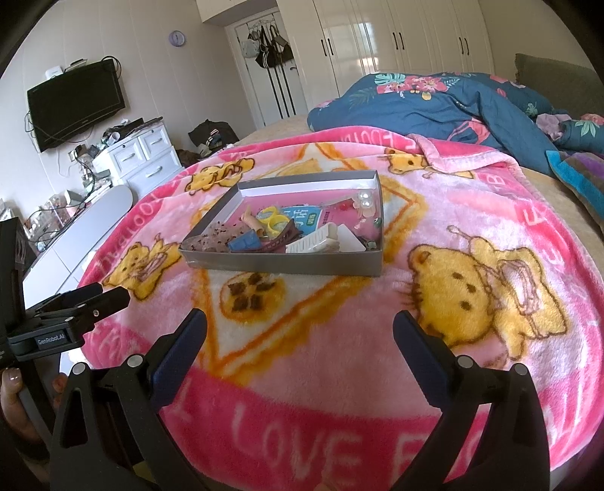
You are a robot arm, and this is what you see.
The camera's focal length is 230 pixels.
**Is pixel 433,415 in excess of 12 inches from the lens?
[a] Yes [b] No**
b

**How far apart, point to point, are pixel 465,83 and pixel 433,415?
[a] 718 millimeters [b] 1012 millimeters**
a

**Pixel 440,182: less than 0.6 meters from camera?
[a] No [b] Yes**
b

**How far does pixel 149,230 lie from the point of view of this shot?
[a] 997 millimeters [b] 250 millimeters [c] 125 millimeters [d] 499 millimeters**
d

